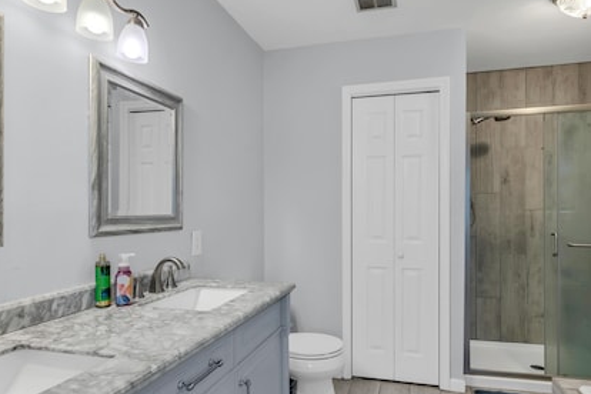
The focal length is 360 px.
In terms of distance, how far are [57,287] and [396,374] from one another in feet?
6.97

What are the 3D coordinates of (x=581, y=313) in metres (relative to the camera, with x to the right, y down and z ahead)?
(1.98, 0.80, 2.20)

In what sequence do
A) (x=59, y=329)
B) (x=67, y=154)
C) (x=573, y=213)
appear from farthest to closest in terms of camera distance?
(x=573, y=213), (x=67, y=154), (x=59, y=329)

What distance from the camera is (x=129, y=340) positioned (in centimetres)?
104

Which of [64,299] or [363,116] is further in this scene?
[363,116]

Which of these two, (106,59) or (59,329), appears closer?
(59,329)

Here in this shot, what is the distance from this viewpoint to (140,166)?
1.71m

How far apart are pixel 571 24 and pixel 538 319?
230 cm

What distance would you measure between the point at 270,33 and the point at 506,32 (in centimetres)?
167

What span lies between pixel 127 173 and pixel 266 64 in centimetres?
168

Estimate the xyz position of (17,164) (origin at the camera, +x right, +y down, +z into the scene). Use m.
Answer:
(-0.82, -0.09, 1.24)

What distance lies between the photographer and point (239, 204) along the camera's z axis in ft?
8.28

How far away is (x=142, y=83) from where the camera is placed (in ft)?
5.60

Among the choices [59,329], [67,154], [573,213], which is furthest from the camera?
[573,213]

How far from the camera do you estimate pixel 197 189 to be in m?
2.09

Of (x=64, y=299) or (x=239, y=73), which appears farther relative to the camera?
(x=239, y=73)

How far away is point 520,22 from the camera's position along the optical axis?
232 centimetres

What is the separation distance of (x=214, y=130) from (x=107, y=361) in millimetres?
1565

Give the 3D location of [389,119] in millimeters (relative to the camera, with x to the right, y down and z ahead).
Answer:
(695, -558, 2588)

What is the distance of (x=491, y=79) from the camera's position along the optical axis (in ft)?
10.3

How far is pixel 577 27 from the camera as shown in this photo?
2.34 metres

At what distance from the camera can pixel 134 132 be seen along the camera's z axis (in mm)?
1692

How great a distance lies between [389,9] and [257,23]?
0.88m
